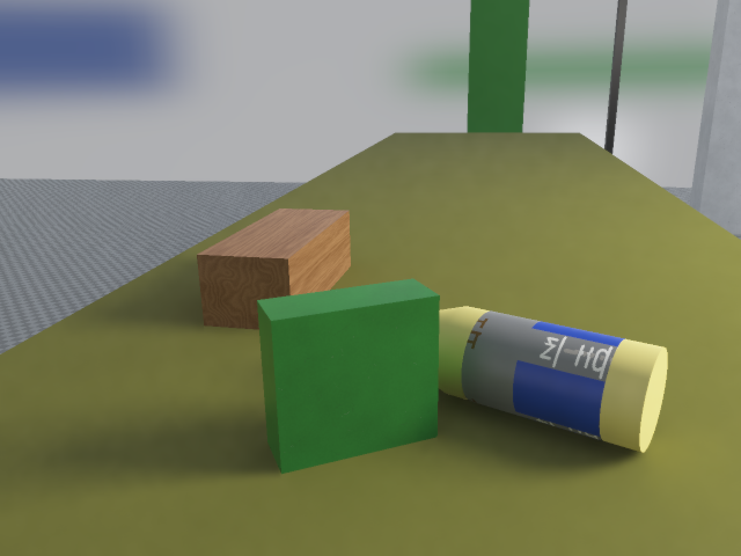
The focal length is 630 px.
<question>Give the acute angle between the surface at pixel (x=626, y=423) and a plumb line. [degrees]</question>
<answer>6°</answer>
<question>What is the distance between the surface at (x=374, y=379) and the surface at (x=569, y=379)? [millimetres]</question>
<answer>77 mm</answer>
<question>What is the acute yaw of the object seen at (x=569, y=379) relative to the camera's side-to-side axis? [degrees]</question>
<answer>36°</answer>
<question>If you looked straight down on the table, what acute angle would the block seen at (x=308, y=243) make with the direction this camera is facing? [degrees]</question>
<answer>13°</answer>
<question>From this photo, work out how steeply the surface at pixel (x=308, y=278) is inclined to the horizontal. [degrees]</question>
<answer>90°</answer>
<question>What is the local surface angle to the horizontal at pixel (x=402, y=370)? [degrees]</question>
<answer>90°</answer>
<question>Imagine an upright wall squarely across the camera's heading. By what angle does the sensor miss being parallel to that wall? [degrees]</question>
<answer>18°</answer>
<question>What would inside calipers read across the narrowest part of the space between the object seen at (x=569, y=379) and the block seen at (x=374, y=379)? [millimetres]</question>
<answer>9 mm</answer>
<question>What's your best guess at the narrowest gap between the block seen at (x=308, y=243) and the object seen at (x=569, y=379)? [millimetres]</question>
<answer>80 mm</answer>
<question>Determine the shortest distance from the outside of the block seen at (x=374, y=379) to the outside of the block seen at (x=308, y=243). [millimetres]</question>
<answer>114 mm</answer>
